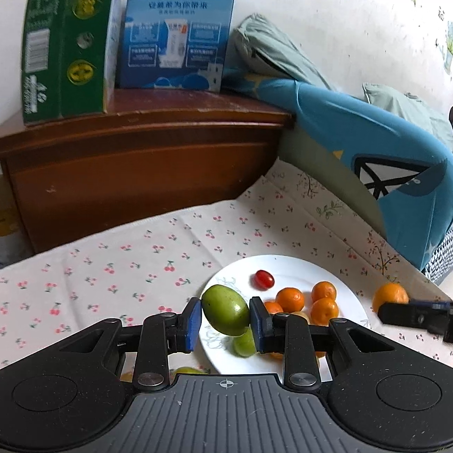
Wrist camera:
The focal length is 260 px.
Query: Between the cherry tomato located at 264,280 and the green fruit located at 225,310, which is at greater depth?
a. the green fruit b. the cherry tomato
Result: b
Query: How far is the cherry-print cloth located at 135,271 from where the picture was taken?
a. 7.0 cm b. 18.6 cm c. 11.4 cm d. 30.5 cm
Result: d
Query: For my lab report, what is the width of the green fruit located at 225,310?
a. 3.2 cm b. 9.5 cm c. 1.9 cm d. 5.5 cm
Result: a
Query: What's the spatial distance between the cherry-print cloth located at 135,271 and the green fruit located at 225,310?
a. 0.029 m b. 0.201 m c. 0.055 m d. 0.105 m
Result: b
